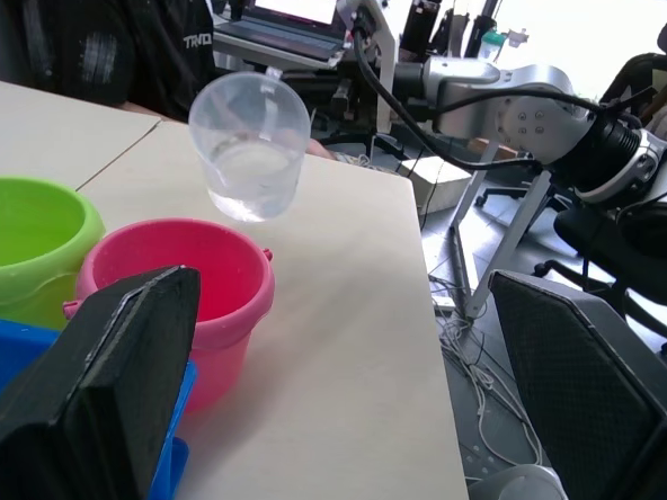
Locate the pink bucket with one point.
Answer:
(203,278)

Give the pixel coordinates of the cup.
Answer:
(250,142)

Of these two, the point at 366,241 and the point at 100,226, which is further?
the point at 366,241

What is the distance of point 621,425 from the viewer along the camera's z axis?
5.9 centimetres

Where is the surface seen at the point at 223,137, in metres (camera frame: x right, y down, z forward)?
(-0.088, -0.089, 0.354)

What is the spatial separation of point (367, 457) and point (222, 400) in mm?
103

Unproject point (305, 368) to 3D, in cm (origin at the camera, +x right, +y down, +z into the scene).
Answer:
(-2.1, 9.0, 33.3)

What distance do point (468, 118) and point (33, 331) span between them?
12.88 inches

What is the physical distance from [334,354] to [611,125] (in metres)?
0.28

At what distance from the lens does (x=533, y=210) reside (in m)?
1.19

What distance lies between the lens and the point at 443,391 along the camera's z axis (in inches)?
13.39

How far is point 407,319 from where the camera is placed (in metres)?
0.41

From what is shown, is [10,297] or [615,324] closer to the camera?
[615,324]

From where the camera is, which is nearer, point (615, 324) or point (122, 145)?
point (615, 324)

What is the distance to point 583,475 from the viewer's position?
0.07 meters

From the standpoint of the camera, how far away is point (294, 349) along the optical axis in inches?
13.65

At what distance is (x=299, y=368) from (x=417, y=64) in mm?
260

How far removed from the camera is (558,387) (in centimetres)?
7.3

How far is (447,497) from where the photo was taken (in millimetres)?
272
